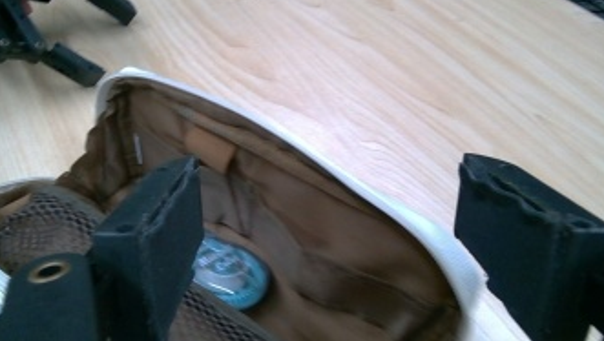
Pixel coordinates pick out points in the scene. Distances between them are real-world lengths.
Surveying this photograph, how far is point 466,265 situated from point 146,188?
0.398ft

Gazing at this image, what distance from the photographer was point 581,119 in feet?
1.089

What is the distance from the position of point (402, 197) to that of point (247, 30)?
21.8 centimetres

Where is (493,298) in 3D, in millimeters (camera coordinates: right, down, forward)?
(116, 77, 244)

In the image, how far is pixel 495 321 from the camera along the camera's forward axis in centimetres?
23.7

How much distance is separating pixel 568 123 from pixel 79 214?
362 mm

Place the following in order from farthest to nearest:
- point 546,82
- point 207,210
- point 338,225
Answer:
1. point 546,82
2. point 207,210
3. point 338,225

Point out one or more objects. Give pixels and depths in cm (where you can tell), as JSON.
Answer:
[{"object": "mesh pocket", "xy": [26, 239]}, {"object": "pouch", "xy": [311, 232], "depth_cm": 18.9}]

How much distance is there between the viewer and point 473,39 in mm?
384

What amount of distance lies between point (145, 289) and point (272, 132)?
0.108m

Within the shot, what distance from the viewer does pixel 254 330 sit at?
0.175m

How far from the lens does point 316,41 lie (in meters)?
0.370

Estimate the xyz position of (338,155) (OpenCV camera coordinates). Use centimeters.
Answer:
(2.7, -1.1, 29.7)

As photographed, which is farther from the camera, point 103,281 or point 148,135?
point 148,135

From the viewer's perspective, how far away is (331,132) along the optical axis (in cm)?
30.9

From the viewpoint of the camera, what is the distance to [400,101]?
33.2 centimetres

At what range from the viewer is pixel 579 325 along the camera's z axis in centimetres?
7.4

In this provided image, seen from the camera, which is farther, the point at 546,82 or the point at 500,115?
the point at 546,82
